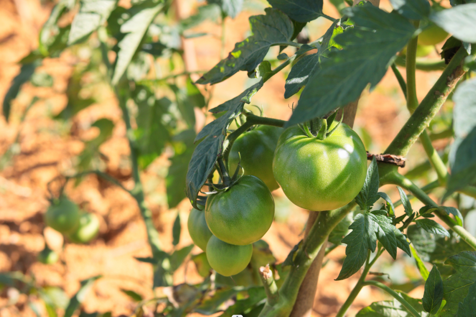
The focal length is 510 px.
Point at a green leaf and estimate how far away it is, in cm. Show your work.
Position in the image: (353, 62)
Edges: (288, 126), (398, 14)
Span in pixels = √((398 - 288)² + (126 - 14)²) = 157 px
True span ≈ 9.7 cm
Depth = focal length × true span / span in pixels = 510 × 9.7 / 157 = 31.5 cm
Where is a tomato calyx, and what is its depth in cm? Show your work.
Position in the image: (320, 126)
Edges: (302, 131), (343, 117)
Span in pixels = √((343 - 302)² + (131 - 117)²) = 43 px
True span ≈ 3.4 cm
Depth = focal length × true span / span in pixels = 510 × 3.4 / 43 = 40.3 cm
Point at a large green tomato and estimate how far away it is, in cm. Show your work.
Position in the image: (320, 167)
Edges: (272, 167), (366, 168)
Span in pixels = √((366 - 272)² + (168 - 167)²) = 94 px
True span ≈ 7.2 cm
Depth = focal length × true span / span in pixels = 510 × 7.2 / 94 = 39.1 cm
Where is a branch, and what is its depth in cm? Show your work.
Position in the image: (429, 106)
Edges: (394, 153), (466, 53)
Span in pixels = √((466 - 394)² + (153 - 53)²) = 123 px
True span ≈ 10.7 cm
Depth = focal length × true span / span in pixels = 510 × 10.7 / 123 = 44.4 cm
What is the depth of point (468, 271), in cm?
41.9
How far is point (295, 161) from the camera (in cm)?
39.2
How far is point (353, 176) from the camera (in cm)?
39.1
